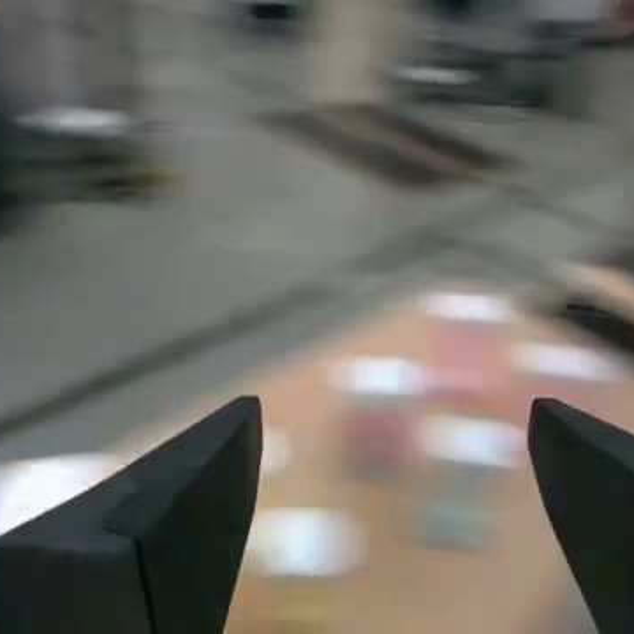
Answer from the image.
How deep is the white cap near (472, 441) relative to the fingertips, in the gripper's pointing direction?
The forward offset of the white cap near (472, 441) from the gripper's fingertips along the tool axis is 10.6 cm.
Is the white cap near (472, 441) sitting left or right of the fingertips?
The white cap near (472, 441) lies to the gripper's right.
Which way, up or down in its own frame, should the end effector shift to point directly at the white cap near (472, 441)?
To aim directly at the white cap near (472, 441), the end effector must shift, in its own frame, down.
